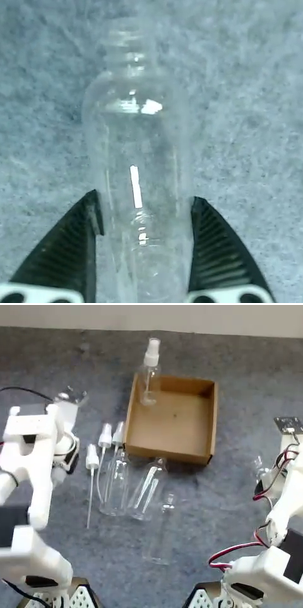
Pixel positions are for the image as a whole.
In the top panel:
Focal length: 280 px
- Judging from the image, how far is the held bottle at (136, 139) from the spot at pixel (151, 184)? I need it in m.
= 0.022
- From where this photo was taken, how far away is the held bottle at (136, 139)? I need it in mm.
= 121
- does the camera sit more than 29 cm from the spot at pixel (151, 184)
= no
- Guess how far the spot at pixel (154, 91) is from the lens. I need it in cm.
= 11.4
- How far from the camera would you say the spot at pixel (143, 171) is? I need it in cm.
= 12.6
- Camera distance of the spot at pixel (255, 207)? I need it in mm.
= 141
